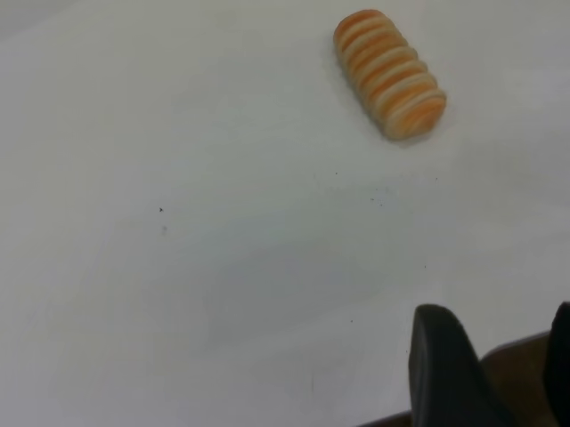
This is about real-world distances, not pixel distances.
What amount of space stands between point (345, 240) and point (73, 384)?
9.79 inches

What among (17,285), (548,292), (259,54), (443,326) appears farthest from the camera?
(259,54)

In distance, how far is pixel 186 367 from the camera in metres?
0.433

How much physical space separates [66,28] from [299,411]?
50.5 cm

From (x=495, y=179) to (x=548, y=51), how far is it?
0.153 metres

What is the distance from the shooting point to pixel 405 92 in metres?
0.475

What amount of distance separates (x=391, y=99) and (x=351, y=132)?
0.177 feet

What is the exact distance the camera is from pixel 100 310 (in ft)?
1.532

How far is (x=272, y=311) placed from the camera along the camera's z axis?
44.3 centimetres

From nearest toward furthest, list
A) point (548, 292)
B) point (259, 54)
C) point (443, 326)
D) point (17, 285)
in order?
point (443, 326), point (548, 292), point (17, 285), point (259, 54)

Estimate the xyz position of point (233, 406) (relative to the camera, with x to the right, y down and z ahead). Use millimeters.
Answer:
(-43, 141, 413)

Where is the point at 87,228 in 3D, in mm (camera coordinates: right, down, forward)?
(-188, 8, 507)

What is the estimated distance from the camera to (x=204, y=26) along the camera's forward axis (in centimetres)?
60.7

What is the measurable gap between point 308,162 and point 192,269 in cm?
14.4

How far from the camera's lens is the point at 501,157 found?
1.569 ft

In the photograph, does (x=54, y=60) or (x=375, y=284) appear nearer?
(x=375, y=284)

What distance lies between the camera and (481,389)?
0.089 meters

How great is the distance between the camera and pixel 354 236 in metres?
0.464

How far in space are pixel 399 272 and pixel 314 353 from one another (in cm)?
9.5

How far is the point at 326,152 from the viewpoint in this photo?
0.509 meters

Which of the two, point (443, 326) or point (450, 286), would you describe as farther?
point (450, 286)

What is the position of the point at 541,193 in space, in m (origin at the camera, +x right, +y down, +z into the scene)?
(0.208, -0.022, 0.458)

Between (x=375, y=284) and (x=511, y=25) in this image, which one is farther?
(x=511, y=25)
